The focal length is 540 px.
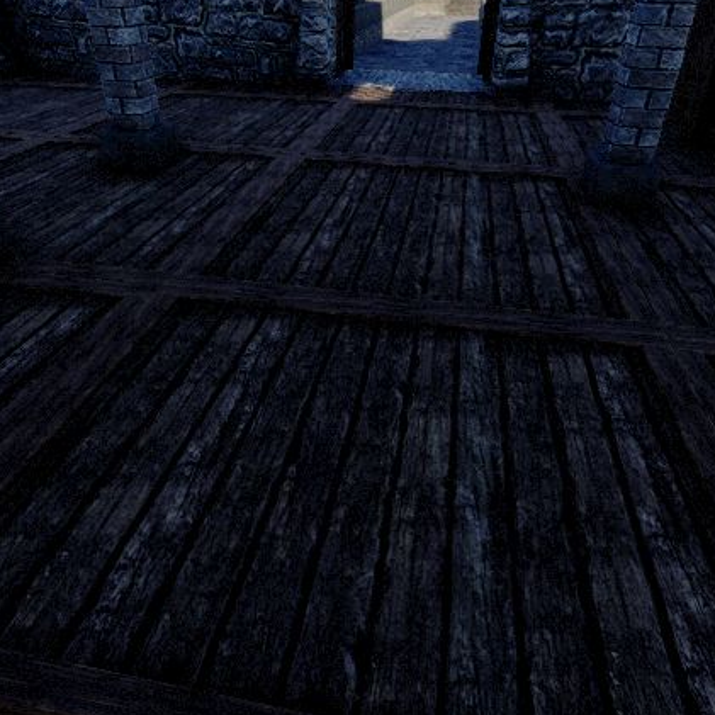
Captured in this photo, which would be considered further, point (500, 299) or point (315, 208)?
point (315, 208)

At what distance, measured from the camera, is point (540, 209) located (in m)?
4.60

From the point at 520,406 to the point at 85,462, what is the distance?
1.92 metres

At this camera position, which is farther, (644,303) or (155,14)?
(155,14)

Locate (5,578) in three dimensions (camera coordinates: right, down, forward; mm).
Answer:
(-1165, 714, 1941)

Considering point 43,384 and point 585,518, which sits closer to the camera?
point 585,518

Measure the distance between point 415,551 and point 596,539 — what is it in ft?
2.19

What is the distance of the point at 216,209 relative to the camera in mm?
4509

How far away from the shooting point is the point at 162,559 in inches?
78.5

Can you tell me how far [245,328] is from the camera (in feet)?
10.2

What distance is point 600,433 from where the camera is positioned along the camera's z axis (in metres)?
2.48

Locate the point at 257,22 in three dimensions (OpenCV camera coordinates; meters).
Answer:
(-1.72, -5.77, 8.69)

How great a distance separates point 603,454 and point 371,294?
159 centimetres

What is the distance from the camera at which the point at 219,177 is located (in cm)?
517

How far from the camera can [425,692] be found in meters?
1.68

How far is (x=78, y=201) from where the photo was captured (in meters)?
4.63

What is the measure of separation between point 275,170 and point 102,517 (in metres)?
3.99

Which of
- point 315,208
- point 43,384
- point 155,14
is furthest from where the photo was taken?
point 155,14

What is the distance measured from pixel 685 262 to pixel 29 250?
4718 mm

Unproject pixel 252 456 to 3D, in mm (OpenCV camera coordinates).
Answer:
(-439, 395, 2364)

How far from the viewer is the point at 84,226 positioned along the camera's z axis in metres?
4.20

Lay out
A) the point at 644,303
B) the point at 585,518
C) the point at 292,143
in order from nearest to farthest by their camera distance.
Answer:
the point at 585,518 → the point at 644,303 → the point at 292,143

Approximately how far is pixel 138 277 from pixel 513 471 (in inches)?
101
